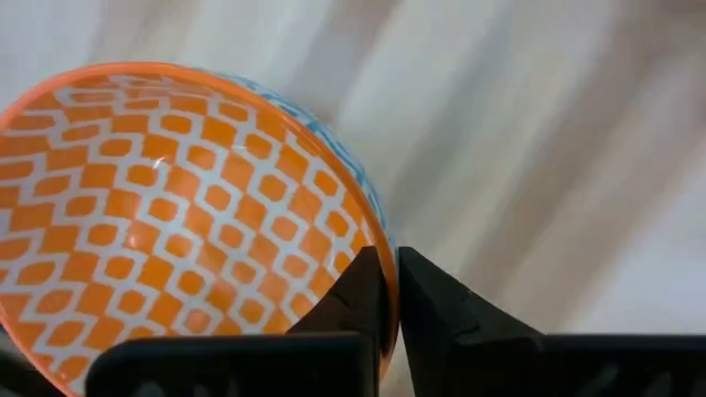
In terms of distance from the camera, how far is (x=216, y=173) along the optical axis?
15.0 cm

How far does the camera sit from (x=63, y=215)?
12.9 cm

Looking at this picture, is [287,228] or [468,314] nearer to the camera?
[468,314]

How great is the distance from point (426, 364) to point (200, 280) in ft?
0.381

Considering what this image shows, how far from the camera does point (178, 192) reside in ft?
0.492

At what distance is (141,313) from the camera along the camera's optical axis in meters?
0.143

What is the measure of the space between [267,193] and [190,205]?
1.32 inches

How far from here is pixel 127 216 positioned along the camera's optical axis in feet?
0.474

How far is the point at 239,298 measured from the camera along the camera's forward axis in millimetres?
154

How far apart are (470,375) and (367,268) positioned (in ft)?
0.132

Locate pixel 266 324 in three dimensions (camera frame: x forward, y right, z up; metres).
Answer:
(0.150, -0.038, -0.052)

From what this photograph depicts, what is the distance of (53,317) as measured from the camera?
12.4 cm

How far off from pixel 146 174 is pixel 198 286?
0.051 m

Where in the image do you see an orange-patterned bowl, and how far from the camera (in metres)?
(166, 221), 0.151 metres

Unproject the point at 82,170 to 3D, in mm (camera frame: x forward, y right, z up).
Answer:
(129, -100, 12)

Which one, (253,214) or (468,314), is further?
(253,214)

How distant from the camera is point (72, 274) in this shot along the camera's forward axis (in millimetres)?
132

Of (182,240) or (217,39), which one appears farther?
(217,39)
